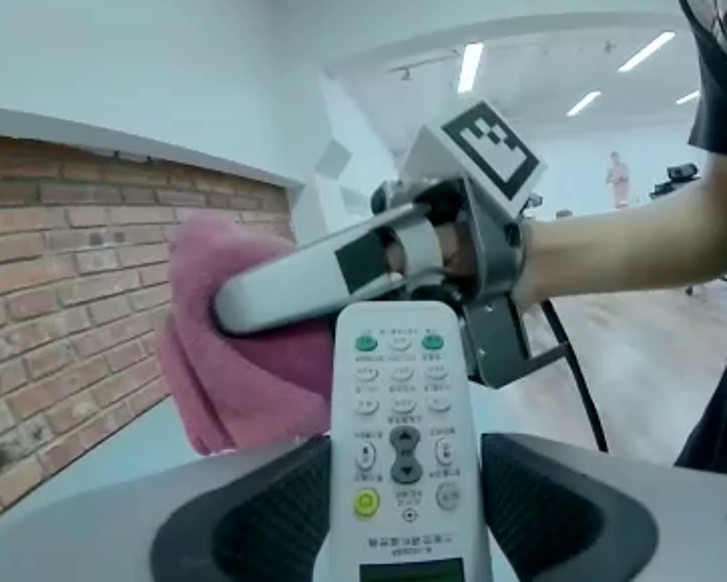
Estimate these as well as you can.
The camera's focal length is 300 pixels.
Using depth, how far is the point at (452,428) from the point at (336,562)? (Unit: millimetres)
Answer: 54 millimetres
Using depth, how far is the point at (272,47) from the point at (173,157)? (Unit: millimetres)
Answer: 1201 millimetres
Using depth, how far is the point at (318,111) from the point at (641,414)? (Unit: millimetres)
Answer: 2299 millimetres
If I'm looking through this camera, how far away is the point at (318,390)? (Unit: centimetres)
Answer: The depth is 12.9 centimetres.
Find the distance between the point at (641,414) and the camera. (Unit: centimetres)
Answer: The point at (641,414) sits about 103.7 centimetres away.
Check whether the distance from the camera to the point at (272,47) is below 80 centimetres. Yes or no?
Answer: no
